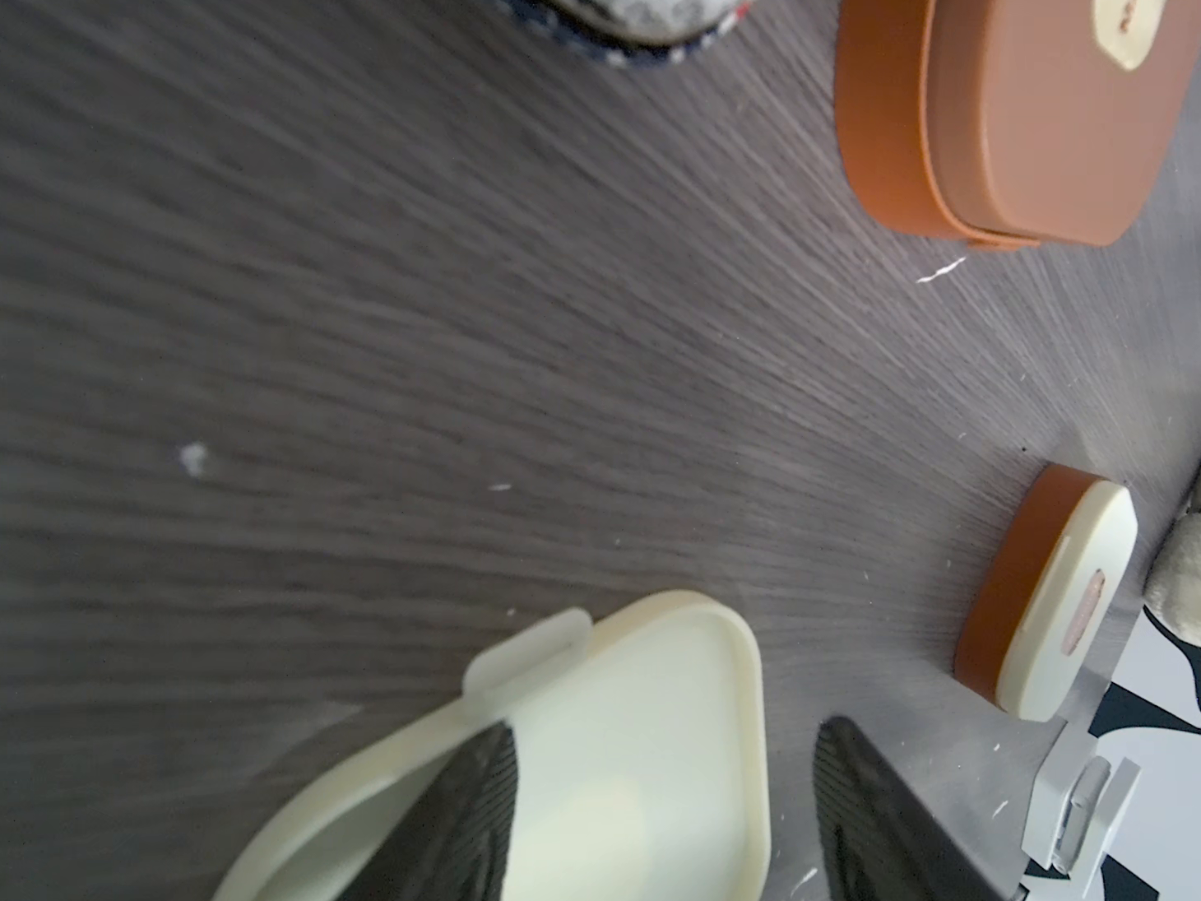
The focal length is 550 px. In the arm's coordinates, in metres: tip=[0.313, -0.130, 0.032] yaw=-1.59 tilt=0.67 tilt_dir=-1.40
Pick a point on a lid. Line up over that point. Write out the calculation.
Lid: at (631, 707)
Where the gripper would land: (596, 690)
Gap right in the image ≈ 0.008 m
Gap up in the image ≈ -0.009 m
Image right, in the arm's axes = (cos(yaw), sin(yaw)) = (cos(-1.59), sin(-1.59)) = (-0.019, -1.000)
Image up, in the arm's axes = (-sin(yaw), cos(yaw)) = (1.000, -0.019)
Move = gap right * image right + gap up * image up = 0.008 * (-0.019, -1.000) + (-0.009) * (1.000, -0.019) = (-0.009, -0.008) m
Goal = tip + move = (0.313, -0.130) + (-0.009, -0.008) = (0.304, -0.138) m
Distance to move = sqrt((-0.009)^2 + (-0.008)^2) = 0.012 m
Lined up before moving (within 0.02 m)? 0.012 < 0.02, so yes
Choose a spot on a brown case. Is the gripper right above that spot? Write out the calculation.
Brown case: at (1003, 134)
Where the gripper would land: (596, 690)
Gap right in the image ≈ 0.068 m
Gap up in the image ≈ 0.094 m
Image right, in the arm's axes = (cos(yaw), sin(yaw)) = (cos(-1.59), sin(-1.59)) = (-0.019, -1.000)
Image up, in the arm's axes = (-sin(yaw), cos(yaw)) = (1.000, -0.019)
Move = gap right * image right + gap up * image up = 0.068 * (-0.019, -1.000) + 0.094 * (1.000, -0.019) = (0.093, -0.070) m
Goal = tip + move = (0.313, -0.130) + (0.093, -0.070) = (0.406, -0.200) m
Distance to move = sqrt(0.093^2 + (-0.070)^2) = 0.116 m
Lined up (within 0.02 m)? 0.116 >= 0.02, so no
